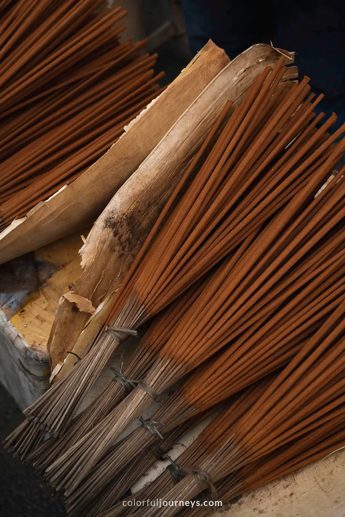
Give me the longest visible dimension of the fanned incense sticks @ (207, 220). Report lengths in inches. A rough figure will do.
approximately 14 inches
